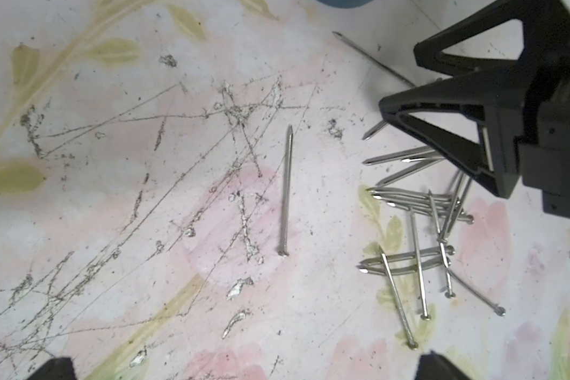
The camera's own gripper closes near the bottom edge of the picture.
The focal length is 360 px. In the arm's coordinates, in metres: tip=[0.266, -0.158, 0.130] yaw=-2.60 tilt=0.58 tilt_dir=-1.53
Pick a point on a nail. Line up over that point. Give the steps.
Nail: pixel (411, 341)
Spot straight below the gripper: (184, 275)
Error right in the picture ~ 0.158 m
Error up in the picture ~ -0.055 m
Picture right, in the arm's axes = (cos(yaw), sin(yaw)) = (cos(-2.60), sin(-2.60)) = (-0.857, -0.516)
Picture up, in the arm's axes = (-sin(yaw), cos(yaw)) = (0.516, -0.857)
Move = error right * picture right + error up * picture up = 0.158 * (-0.857, -0.516) + (-0.055) * (0.516, -0.857) = (-0.164, -0.034) m
New position = tip + move = (0.266, -0.158) + (-0.164, -0.034) = (0.102, -0.192) m
Distance to move = sqrt((-0.164)**2 + (-0.034)**2) = 0.167 m
Lined up before moving (within 0.02 m)? 0.167 >= 0.02, so no
